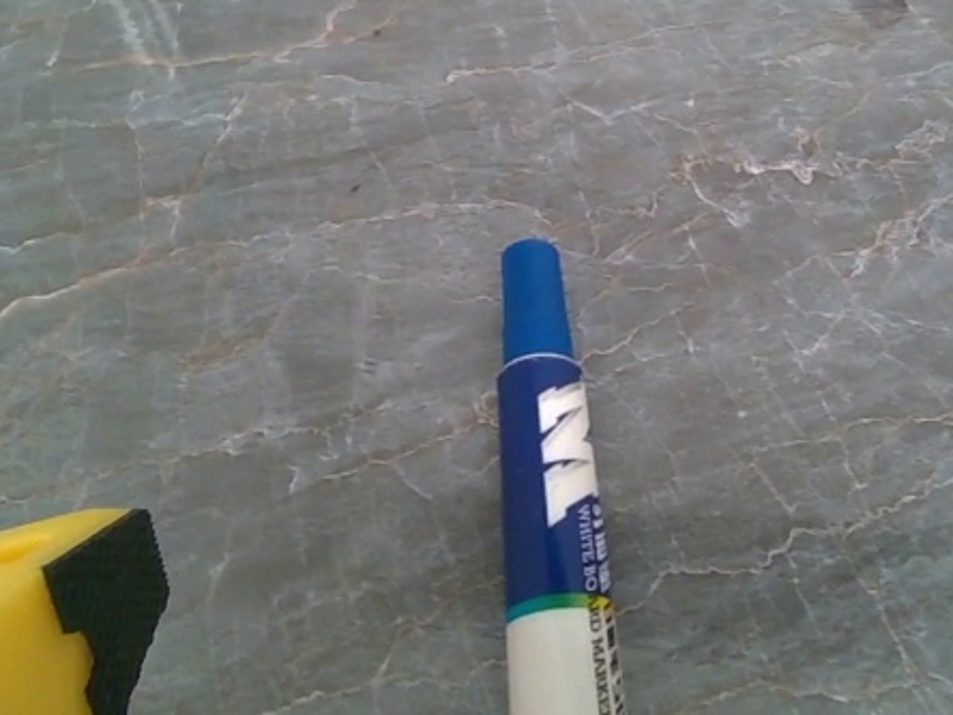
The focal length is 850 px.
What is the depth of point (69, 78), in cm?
27.2
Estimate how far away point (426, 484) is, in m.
0.18
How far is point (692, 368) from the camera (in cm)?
19.5
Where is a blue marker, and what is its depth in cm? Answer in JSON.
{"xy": [561, 630], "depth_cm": 14.2}
